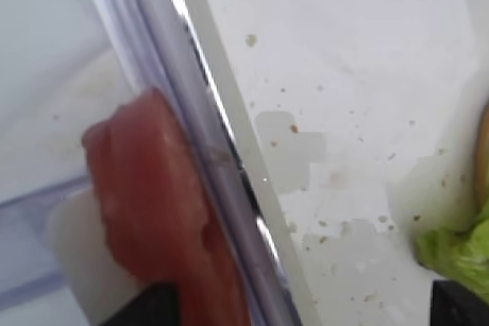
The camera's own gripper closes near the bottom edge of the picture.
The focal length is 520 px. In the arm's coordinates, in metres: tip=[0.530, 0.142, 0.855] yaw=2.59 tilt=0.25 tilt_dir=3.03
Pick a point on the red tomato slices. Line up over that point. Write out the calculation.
Red tomato slices: pixel (157, 236)
Going straight down, the gripper lands at: (257, 223)
Gap right in the picture ≈ -0.032 m
Gap up in the picture ≈ 0.019 m (as if seen from straight overhead; perspective puts the point's pixel below the landing spot)
Picture right, in the arm's axes = (cos(yaw), sin(yaw)) = (cos(2.59), sin(2.59)) = (-0.852, 0.524)
Picture up, in the arm's axes = (-sin(yaw), cos(yaw)) = (-0.524, -0.852)
Move = gap right · picture right + gap up · picture up = -0.032 · (-0.852, 0.524) + 0.019 · (-0.524, -0.852) = (0.017, -0.033) m
New position = tip + move = (0.530, 0.142) + (0.017, -0.033) = (0.547, 0.109) m
Distance to move = √(0.017² + (-0.033)²) = 0.037 m
Lined up to begin with (within 0.02 m)? 0.037 ≥ 0.02, so no
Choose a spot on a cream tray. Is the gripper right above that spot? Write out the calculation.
Cream tray: pixel (327, 219)
Going straight down, the gripper lands at: (257, 223)
Gap right in the picture ≈ 0.027 m
Gap up in the picture ≈ -0.001 m
Picture right, in the arm's axes = (cos(yaw), sin(yaw)) = (cos(2.59), sin(2.59)) = (-0.852, 0.524)
Picture up, in the arm's axes = (-sin(yaw), cos(yaw)) = (-0.524, -0.852)
Move = gap right · picture right + gap up · picture up = 0.027 · (-0.852, 0.524) + (-0.001) · (-0.524, -0.852) = (-0.022, 0.015) m
New position = tip + move = (0.530, 0.142) + (-0.022, 0.015) = (0.508, 0.157) m
Distance to move = √((-0.022)² + 0.015²) = 0.027 m
Lined up (within 0.02 m)? 0.027 ≥ 0.02, so no
